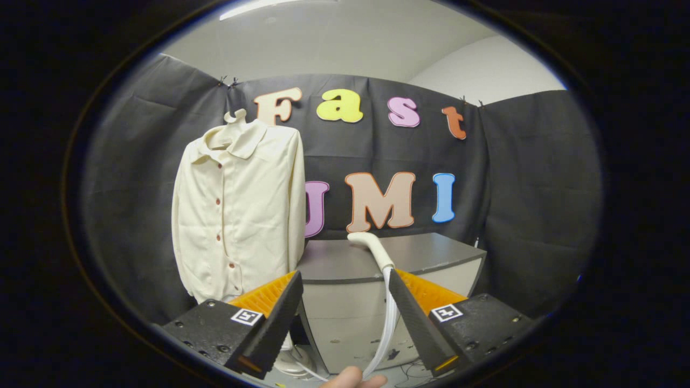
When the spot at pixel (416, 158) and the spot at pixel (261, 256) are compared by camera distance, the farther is the spot at pixel (416, 158).
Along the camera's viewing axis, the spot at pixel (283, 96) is 28.6 inches out.
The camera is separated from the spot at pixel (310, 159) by 29.9 inches.
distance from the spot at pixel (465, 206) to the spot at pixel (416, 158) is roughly 17.2 inches
